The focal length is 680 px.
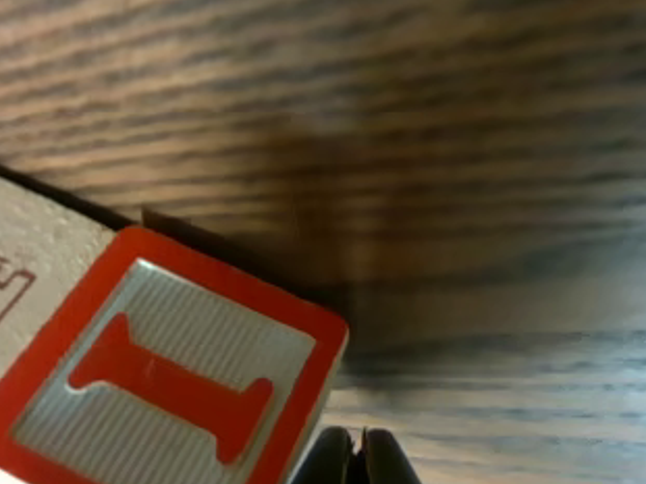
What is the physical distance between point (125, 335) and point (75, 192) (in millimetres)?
23

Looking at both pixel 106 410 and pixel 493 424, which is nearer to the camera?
pixel 106 410

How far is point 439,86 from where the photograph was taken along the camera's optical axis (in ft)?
0.174

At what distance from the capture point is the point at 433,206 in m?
0.064

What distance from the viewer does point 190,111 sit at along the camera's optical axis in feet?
0.219

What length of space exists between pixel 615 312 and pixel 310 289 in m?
0.036

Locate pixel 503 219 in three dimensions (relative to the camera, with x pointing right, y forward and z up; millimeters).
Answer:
(17, 62, 2)

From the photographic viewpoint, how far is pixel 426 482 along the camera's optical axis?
11.7 cm

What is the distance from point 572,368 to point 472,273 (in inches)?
0.69

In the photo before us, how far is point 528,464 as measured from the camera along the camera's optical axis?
97 mm

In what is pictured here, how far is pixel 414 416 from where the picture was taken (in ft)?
0.324

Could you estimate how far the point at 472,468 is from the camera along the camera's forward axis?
0.345 ft

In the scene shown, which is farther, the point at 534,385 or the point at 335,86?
the point at 534,385

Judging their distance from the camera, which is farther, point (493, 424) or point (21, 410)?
point (493, 424)

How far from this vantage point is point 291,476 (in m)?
0.076

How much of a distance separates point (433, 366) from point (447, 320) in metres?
0.011

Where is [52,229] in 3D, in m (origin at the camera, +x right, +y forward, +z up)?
(-0.034, 0.086, 0.002)

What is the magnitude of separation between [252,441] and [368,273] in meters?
0.022

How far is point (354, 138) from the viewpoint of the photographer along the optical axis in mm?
61

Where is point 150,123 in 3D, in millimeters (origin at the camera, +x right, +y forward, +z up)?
(-18, 71, 12)

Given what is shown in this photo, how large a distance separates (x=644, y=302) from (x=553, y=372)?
18mm
